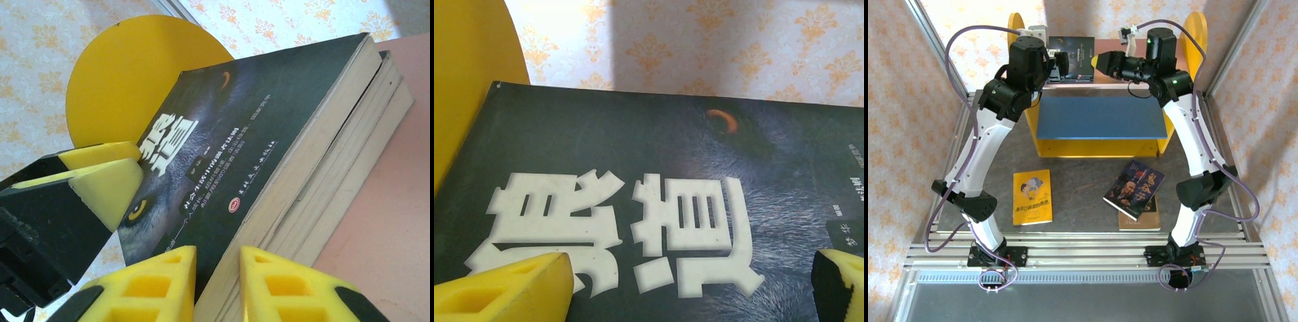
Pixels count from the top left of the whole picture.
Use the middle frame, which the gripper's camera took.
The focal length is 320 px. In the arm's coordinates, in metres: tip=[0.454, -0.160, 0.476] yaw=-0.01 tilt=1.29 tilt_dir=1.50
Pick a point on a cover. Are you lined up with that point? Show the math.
Cover: pixel (704, 164)
Where the gripper would land if it went straight down: (688, 286)
Error right in the image ≈ 0.005 m
Error up in the image ≈ 0.052 m
Image right, in the arm's axes = (cos(yaw), sin(yaw)) = (cos(-0.01), sin(-0.01)) = (1.000, -0.010)
Image up, in the arm's axes = (-sin(yaw), cos(yaw)) = (0.010, 1.000)
Move = error right × image right + error up × image up = 0.005 × (1.000, -0.010) + 0.052 × (0.010, 1.000) = (0.006, 0.052) m
Target = tip + move = (0.454, -0.160) + (0.006, 0.052) = (0.460, -0.108) m
Length of the move = √(0.006² + 0.052²) = 0.052 m
Lined up (within 0.02 m)? 0.052 ≥ 0.02, so no
